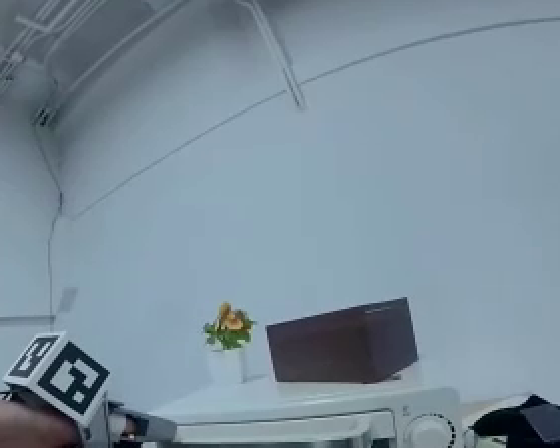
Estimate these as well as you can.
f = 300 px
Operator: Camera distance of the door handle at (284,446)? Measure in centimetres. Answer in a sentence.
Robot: The door handle at (284,446) has a depth from the camera of 25.5 centimeters.
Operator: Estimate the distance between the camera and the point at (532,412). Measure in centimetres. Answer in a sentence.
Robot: The camera sees the point at (532,412) at a depth of 45.6 centimeters.
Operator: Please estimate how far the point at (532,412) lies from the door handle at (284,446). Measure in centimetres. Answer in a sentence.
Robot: The real-world distance between the point at (532,412) and the door handle at (284,446) is approximately 58.9 centimeters.
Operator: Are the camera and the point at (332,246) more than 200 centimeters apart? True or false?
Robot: False.
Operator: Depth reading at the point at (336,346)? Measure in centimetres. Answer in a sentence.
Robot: Relative to the camera, the point at (336,346) sits at a depth of 37.6 centimeters.
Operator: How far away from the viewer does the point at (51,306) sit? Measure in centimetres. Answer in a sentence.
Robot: In camera coordinates, the point at (51,306) has a depth of 157.2 centimeters.
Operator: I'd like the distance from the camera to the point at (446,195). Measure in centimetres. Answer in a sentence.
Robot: The z-distance from the camera to the point at (446,195) is 105.6 centimeters.
